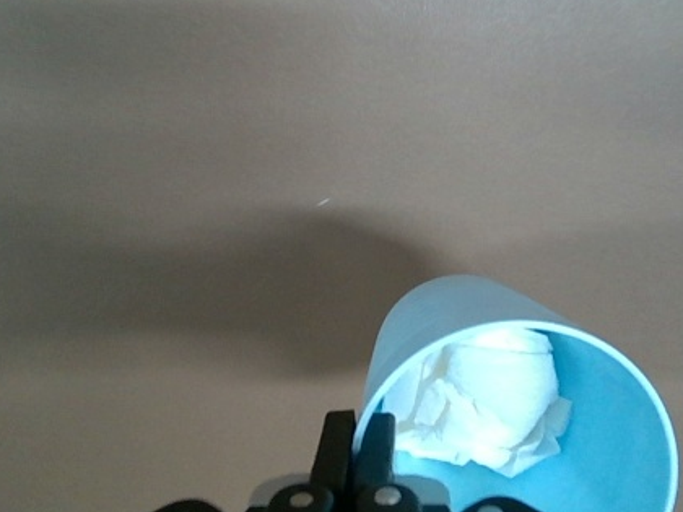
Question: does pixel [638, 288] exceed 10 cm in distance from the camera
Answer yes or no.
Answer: yes

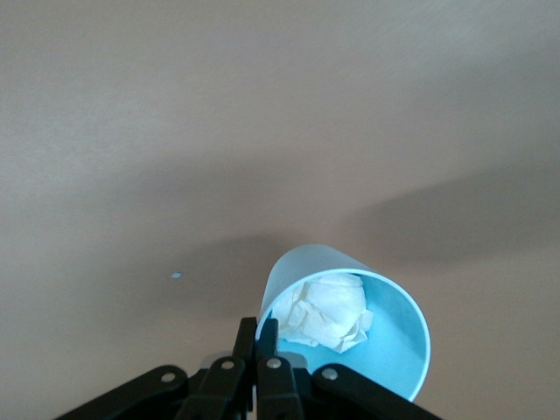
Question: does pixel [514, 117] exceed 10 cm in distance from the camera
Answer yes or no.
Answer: yes

